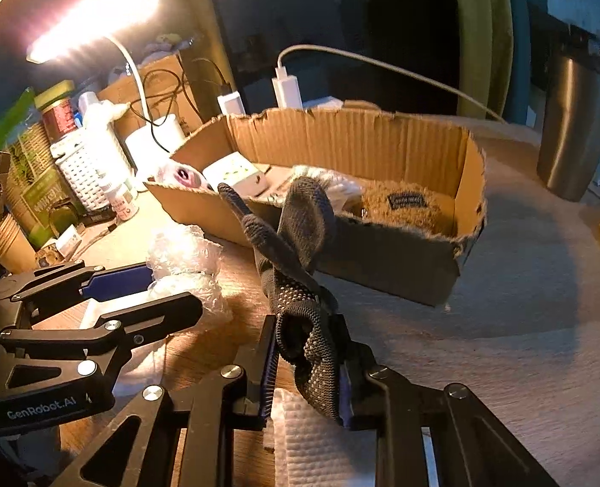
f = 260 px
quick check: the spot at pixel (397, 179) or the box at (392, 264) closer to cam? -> box at (392, 264)
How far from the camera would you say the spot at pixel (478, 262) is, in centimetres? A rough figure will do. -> 16
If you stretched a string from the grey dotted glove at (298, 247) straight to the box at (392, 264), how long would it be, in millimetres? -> 60
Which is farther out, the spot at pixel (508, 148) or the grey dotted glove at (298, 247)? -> spot at pixel (508, 148)
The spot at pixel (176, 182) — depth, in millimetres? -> 197
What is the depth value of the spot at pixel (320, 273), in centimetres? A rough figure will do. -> 18
